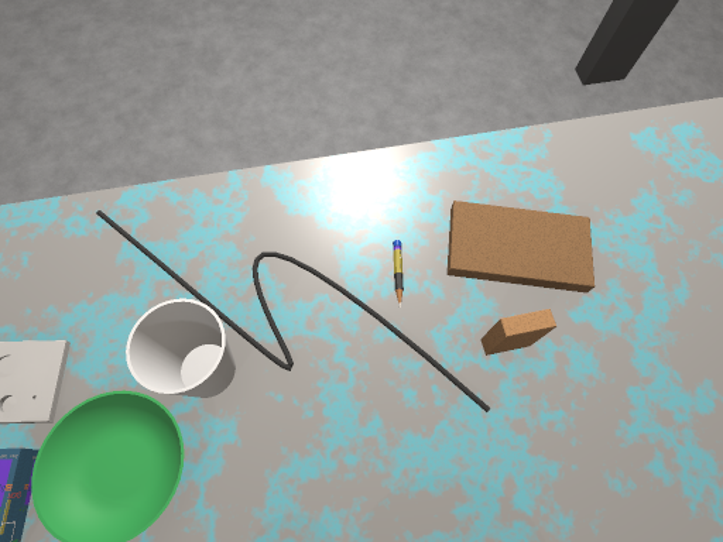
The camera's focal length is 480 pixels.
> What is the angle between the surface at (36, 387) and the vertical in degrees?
90
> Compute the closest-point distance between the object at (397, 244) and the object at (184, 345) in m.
0.196
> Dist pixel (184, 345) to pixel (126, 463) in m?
0.130
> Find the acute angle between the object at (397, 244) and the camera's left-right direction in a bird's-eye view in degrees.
89
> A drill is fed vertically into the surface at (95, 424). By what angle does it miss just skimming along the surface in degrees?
54
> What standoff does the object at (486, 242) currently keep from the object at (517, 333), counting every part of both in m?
0.058
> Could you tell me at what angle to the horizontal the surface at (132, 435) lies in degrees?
1
